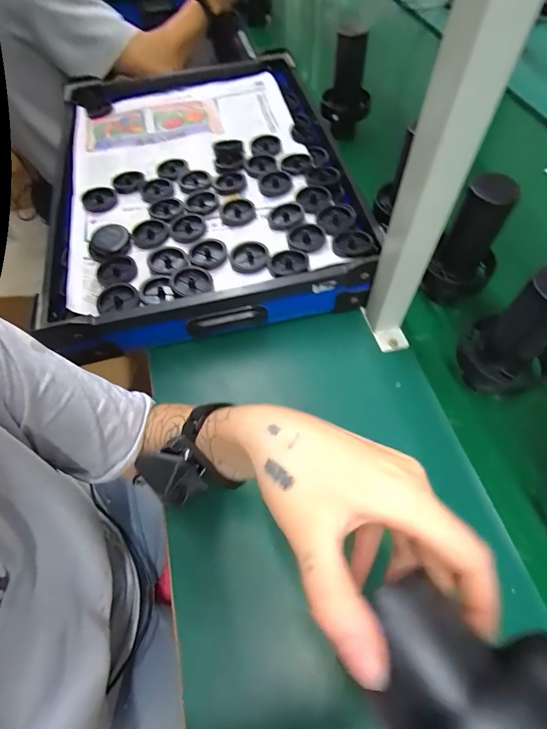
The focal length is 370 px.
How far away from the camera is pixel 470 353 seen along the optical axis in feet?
1.454

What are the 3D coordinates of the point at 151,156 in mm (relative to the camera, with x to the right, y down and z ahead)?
(-204, -347, 618)

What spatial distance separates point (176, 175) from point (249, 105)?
234mm

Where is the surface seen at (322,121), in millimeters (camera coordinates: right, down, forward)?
(86, -424, 647)

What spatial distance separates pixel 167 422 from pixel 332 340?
10.42 inches

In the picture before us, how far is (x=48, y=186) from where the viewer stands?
3.625ft

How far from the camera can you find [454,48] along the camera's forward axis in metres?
0.438

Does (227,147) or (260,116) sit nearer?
(227,147)

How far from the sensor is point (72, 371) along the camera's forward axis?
0.307 meters

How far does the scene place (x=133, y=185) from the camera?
573 millimetres

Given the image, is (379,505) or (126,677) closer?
(379,505)

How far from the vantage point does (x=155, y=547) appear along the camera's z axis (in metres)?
0.506

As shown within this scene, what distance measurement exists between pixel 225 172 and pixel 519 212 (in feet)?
1.939

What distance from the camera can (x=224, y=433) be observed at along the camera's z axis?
24.3 centimetres

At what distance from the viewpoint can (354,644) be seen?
0.468 feet

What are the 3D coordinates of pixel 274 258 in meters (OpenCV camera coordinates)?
(0.001, -0.139, 0.488)

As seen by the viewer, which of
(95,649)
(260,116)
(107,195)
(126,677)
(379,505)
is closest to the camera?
(379,505)

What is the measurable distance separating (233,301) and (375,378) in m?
0.208

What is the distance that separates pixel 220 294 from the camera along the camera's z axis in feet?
1.482

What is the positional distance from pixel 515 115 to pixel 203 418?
893mm

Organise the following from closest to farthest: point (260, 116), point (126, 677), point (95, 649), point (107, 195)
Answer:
point (95, 649) < point (126, 677) < point (107, 195) < point (260, 116)

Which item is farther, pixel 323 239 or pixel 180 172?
pixel 180 172

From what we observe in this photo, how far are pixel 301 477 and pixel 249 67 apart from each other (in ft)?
2.651
